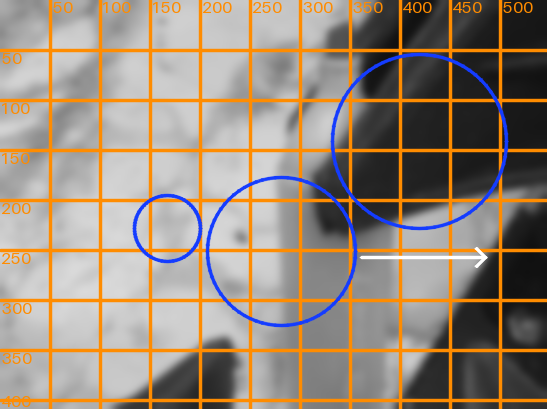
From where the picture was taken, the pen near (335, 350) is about 6 inches away.
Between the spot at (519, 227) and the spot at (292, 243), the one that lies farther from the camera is the spot at (519, 227).
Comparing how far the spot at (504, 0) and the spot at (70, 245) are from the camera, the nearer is the spot at (504, 0).
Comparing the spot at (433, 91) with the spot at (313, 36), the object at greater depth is the spot at (313, 36).
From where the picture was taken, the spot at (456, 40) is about 4 inches away.
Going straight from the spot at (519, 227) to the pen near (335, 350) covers 17 inches.
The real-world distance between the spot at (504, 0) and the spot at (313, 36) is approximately 17 inches.
